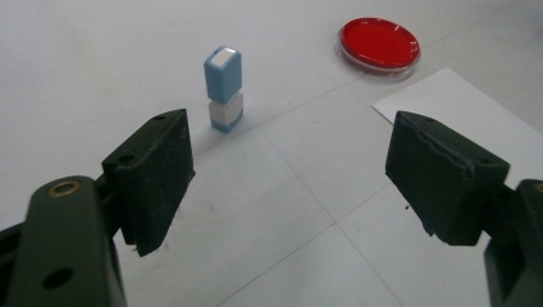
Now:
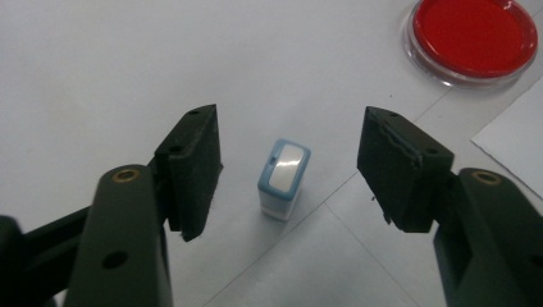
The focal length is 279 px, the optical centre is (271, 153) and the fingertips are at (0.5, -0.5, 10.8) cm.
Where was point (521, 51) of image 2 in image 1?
[411, 53]
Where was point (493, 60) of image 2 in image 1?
[394, 58]
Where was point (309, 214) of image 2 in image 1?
[245, 131]
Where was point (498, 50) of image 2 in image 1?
[397, 52]
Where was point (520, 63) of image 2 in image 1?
[412, 60]
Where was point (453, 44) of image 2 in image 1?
[367, 48]
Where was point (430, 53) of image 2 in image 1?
[352, 52]
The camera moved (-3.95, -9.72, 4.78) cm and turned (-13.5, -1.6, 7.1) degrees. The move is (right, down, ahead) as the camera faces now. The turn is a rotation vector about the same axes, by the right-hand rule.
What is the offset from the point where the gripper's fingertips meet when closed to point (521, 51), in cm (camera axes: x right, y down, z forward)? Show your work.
Match in image 1: (411, 53)
Lens distortion: small
With the camera's turn undone = (411, 53) rotated by (13.5, 1.6, -7.1) degrees = (421, -53)
Disparity in y = -53 − 51 = -104 px
Pixels from centre = -53 − 153 = -206 px
Depth = (focal length × move down − pixels from centre × move ahead) / disparity = (279 × (-9.72) − (-206) × 4.78) / (-104) = (-2711.88 − (-984.68)) / (-104) = -1727.2 / (-104) = 16.6 cm
Right of the camera = (x − centre x) × depth / focal length = (521 − 271) × 16.6 / 279 = 14.9 cm
Down from the camera = (y − centre y) × depth / focal length = (51 − 153) × 16.6 / 279 = -6.1 cm
Offset = (right, down, depth) − fingertips = (14.9, -6.1, 16.6) − (0.5, -0.5, 10.8) = (14.4, -5.6, 5.8) cm
If I closed now, would that point be between the fingertips? no
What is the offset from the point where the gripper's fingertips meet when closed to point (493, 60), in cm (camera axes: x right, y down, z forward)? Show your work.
Match in image 1: (394, 58)
Lens distortion: small
With the camera's turn undone = (394, 58) rotated by (13.5, 1.6, -7.1) degrees = (401, -43)
Disparity in y = -43 − 60 = -103 px
Pixels from centre = -43 − 153 = -196 px
Depth = (focal length × move down − pixels from centre × move ahead) / disparity = (279 × (-9.72) − (-196) × 4.78) / (-103) = (-2711.88 − (-936.88)) / (-103) = -1775 / (-103) = 17.2 cm
Right of the camera ≈ 13.9 cm
Down from the camera ≈ -5.8 cm
Offset = (right, down, depth) − fingertips = (13.9, -5.8, 17.2) − (0.5, -0.5, 10.8) = (13.4, -5.3, 6.4) cm
If I closed now, would that point be between the fingertips? no
